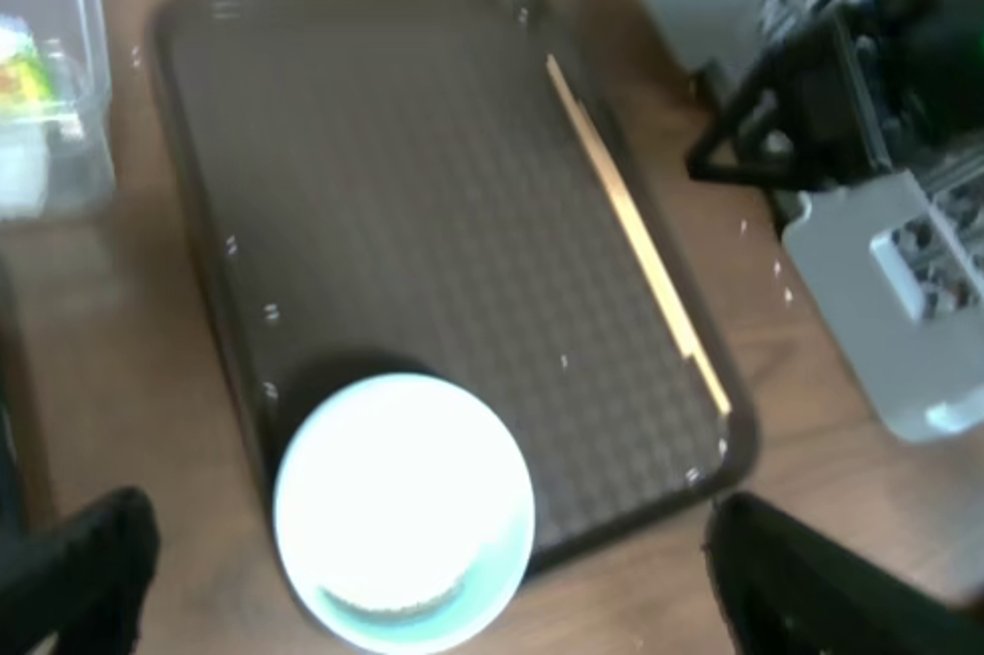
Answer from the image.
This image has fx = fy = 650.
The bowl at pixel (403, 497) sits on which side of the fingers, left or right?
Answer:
I'm going with left.
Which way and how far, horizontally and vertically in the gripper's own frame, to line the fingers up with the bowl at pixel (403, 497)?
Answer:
It's 0.7 in to the left and 6.5 in down in the gripper's frame.
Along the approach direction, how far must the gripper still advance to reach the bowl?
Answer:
7.1 in in the pointing direction.
